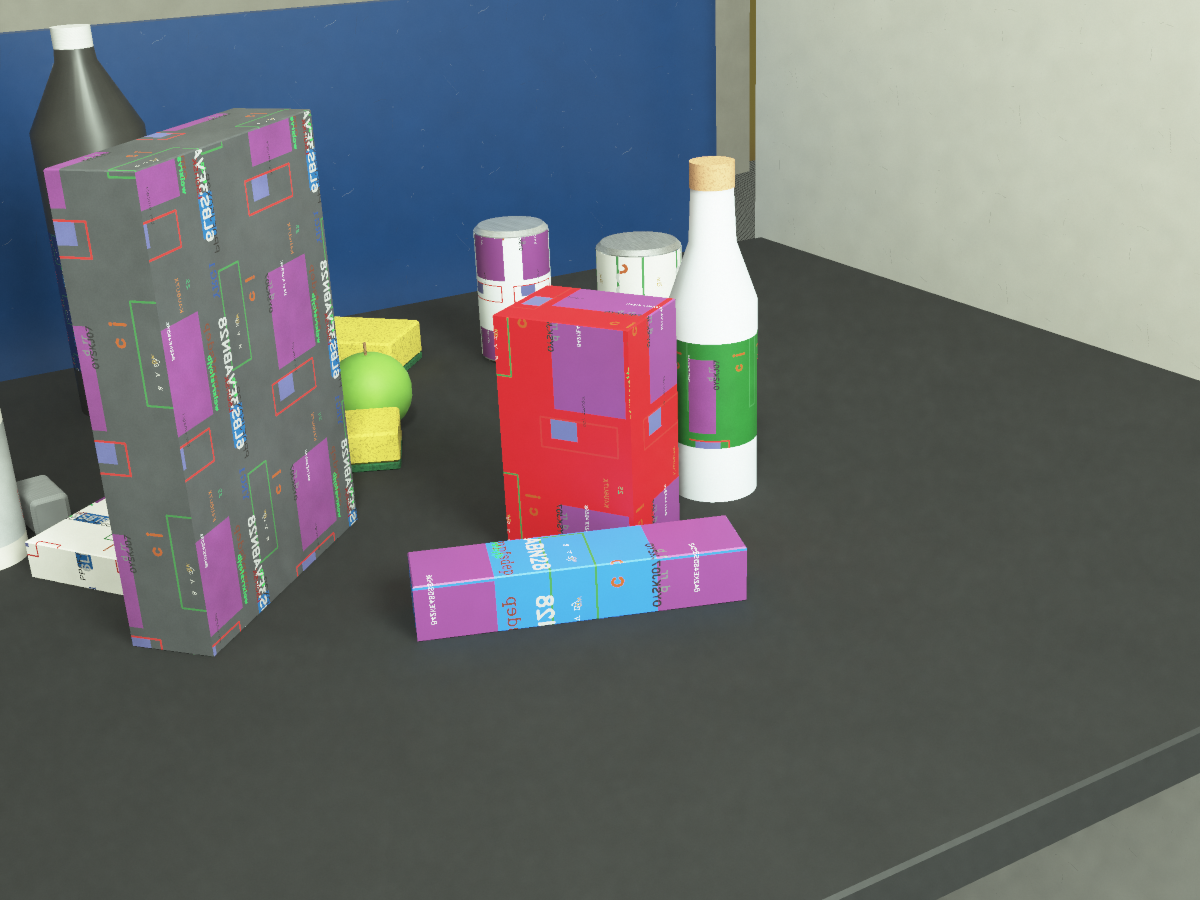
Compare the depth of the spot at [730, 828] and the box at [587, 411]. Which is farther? box at [587, 411]
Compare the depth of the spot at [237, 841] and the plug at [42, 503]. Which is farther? plug at [42, 503]
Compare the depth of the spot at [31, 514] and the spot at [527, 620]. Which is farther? spot at [31, 514]
